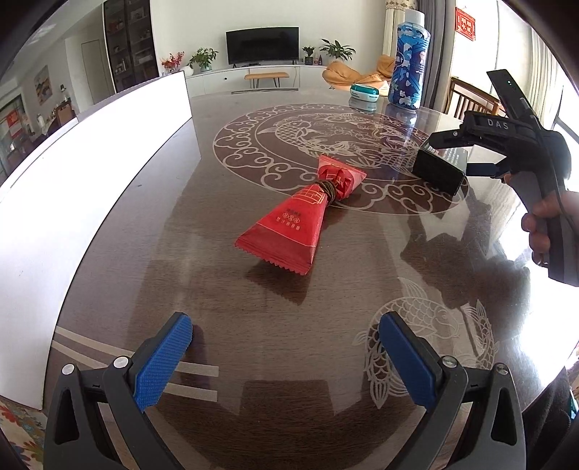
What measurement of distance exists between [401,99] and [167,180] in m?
0.541

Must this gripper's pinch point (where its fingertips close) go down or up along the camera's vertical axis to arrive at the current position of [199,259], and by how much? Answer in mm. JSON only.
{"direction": "up", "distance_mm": 29}

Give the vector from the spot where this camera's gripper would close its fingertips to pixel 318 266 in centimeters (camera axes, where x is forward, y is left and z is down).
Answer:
(0.8, -2.2, -2.5)

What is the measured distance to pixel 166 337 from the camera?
0.082 m

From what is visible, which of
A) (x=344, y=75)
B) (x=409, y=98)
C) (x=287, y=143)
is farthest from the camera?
(x=344, y=75)

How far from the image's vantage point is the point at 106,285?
0.421ft

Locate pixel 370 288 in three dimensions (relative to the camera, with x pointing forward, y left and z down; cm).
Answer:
(12.8, -5.3, 2.3)

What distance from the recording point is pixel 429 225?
0.162 meters

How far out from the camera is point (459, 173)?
0.170 m

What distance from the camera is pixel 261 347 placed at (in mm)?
108

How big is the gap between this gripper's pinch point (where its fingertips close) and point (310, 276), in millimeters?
26

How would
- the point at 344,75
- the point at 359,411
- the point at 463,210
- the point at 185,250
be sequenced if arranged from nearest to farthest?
the point at 359,411
the point at 185,250
the point at 463,210
the point at 344,75

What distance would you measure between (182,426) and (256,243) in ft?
0.361

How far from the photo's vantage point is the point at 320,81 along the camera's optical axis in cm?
211.0

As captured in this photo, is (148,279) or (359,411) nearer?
(359,411)

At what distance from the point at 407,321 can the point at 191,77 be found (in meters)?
3.160

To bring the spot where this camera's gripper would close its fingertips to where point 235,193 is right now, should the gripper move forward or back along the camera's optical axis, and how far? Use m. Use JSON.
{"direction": "forward", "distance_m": 0.055}

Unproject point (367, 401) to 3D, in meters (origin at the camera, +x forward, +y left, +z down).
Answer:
(0.088, -0.042, 0.076)

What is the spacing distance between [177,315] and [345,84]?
2006mm

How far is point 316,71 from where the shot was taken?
2.001 meters

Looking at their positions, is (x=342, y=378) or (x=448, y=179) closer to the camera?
(x=342, y=378)

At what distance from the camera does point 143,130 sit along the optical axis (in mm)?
214

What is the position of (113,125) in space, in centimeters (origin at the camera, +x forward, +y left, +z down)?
(15.6, 18.1, -13.4)

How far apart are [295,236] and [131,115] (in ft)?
0.819

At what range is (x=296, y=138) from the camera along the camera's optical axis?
0.255 m

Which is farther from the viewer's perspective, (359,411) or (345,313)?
(345,313)

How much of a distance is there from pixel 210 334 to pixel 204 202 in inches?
4.48
